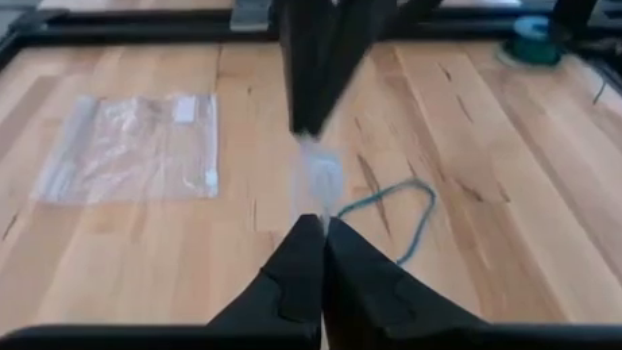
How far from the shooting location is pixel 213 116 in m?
0.448

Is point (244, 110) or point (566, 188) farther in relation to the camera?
point (244, 110)

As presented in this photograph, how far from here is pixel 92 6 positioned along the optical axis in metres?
0.628

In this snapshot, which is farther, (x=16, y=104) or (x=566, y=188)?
(x=16, y=104)

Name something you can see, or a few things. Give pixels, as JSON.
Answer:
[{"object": "teal band", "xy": [400, 207]}]

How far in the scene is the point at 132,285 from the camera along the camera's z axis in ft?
0.982

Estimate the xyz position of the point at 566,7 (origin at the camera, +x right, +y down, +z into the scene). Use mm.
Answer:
(320, -211, 564)

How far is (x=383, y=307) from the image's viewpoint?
0.210 ft

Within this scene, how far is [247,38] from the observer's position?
1.860ft

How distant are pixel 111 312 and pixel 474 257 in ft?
0.846

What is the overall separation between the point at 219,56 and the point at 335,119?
19.5 centimetres

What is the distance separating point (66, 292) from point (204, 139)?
184 millimetres

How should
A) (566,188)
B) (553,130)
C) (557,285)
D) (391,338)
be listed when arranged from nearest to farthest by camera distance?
(391,338), (557,285), (566,188), (553,130)

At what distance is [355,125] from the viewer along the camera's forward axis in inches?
17.55

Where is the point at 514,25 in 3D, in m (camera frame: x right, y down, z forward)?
(0.255, -0.189, 0.560)

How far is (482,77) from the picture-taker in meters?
0.520

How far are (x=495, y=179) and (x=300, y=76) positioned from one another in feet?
1.009

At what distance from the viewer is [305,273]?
74 millimetres
